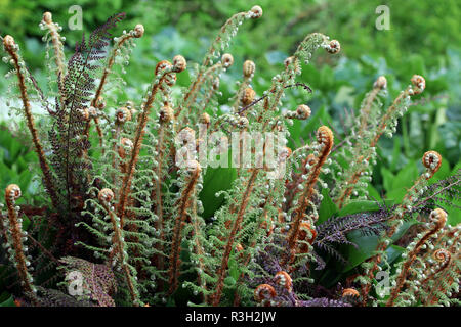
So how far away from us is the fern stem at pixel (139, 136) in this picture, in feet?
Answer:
4.1 feet, roughly.
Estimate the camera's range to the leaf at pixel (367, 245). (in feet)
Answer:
Depth: 4.5 feet.
